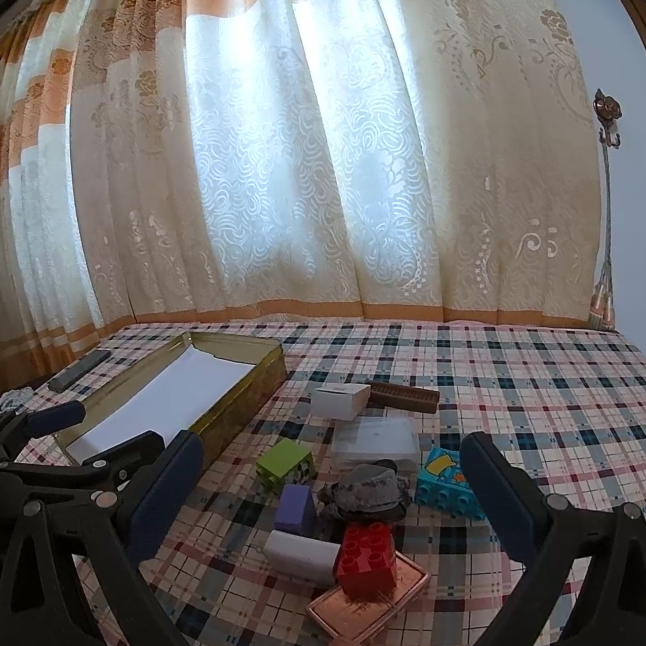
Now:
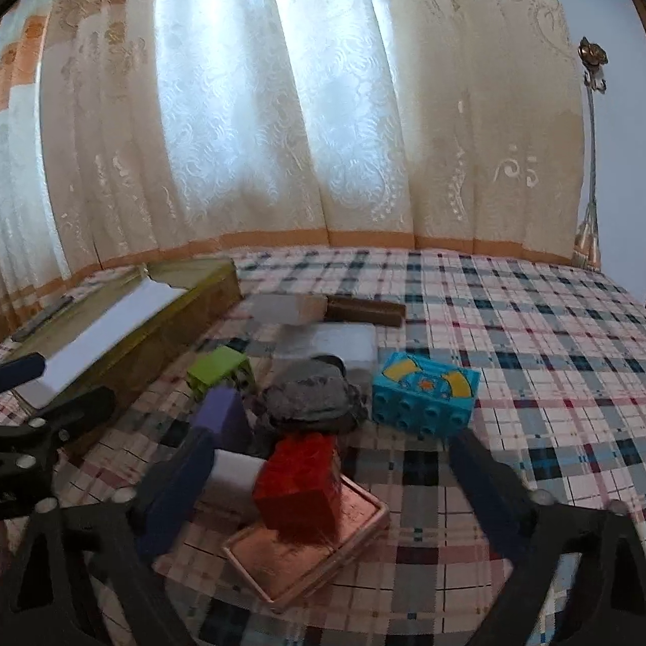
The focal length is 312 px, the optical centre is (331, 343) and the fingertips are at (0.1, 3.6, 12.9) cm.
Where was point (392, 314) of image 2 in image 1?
[427, 402]
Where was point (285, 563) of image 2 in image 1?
[356, 616]
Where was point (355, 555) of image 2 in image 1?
[405, 607]
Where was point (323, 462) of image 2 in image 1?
[386, 546]
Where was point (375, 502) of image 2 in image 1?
[421, 570]
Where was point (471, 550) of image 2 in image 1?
[489, 600]
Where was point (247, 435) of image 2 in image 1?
[314, 518]
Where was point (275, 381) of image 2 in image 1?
[339, 477]
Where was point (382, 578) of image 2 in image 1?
[424, 623]
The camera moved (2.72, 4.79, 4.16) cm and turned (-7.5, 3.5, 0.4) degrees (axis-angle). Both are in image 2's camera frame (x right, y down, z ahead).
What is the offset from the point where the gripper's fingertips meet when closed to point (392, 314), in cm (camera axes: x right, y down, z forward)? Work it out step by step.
In image 1: (427, 402)
Lens distortion: too large to triangulate
Estimated depth ≈ 29.0 cm
Right of the camera = (x - centre x) * depth / focal length = (392 - 331) * 29.0 / 312 = 5.7 cm
Down from the camera = (y - centre y) * depth / focal length = (314 - 343) * 29.0 / 312 = -2.7 cm
From the fingertips = (right, down, depth) - fingertips = (5.7, -2.7, 29.0) - (0.1, 3.6, 12.9) = (5.6, -6.3, 16.1) cm
Between the fingers? no
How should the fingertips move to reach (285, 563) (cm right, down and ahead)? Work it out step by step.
In image 1: (356, 616)
Lens distortion: too large to triangulate
Estimated depth ≈ 10.9 cm
Right of the camera ≈ -2.0 cm
Down from the camera ≈ 9.5 cm
From the fingertips = (right, down, depth) - fingertips = (-2.0, 9.5, 10.9) - (0.1, 3.6, 12.9) = (-2.1, 5.9, -2.0) cm
Between the fingers? no
